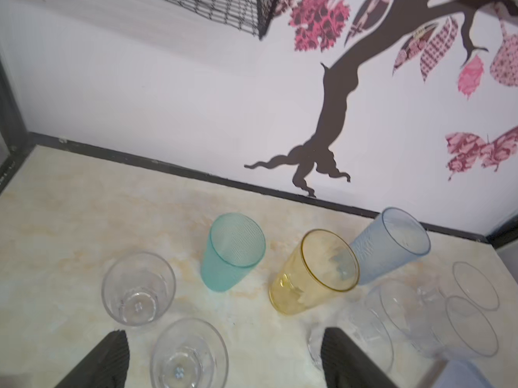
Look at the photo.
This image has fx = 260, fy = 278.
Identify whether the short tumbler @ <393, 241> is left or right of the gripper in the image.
right
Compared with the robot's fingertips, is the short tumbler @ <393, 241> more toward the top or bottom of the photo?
top
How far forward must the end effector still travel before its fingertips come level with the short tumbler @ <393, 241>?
approx. 26.0 cm
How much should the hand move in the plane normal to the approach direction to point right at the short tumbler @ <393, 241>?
26.2 cm to the right; 14.5 cm down
